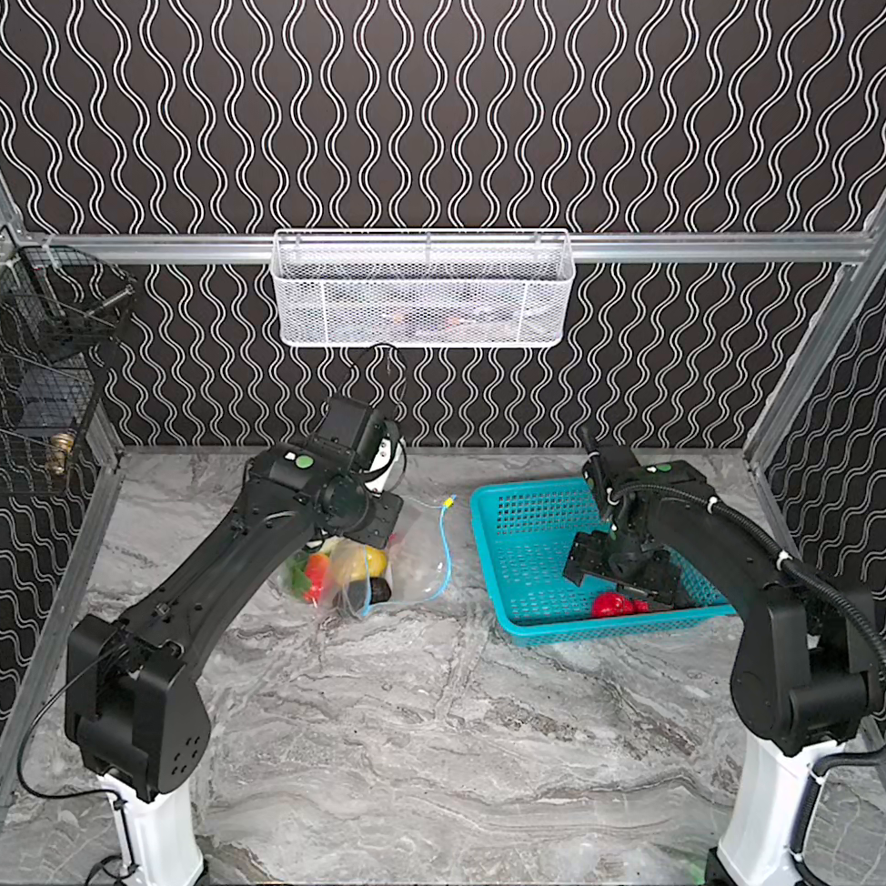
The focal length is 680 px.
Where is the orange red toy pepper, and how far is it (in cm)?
(318, 576), 98.4 cm
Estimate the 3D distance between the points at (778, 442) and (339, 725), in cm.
91.2
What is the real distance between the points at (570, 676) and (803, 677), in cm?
44.4
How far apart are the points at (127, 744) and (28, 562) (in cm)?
63.9
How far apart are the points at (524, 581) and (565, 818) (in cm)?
35.1
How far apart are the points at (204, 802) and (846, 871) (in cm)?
77.6
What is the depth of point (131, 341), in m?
1.092
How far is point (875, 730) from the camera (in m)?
0.961
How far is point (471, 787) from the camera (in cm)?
86.5
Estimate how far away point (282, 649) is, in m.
0.984
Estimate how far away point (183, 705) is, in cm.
48.4
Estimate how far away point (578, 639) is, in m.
0.970
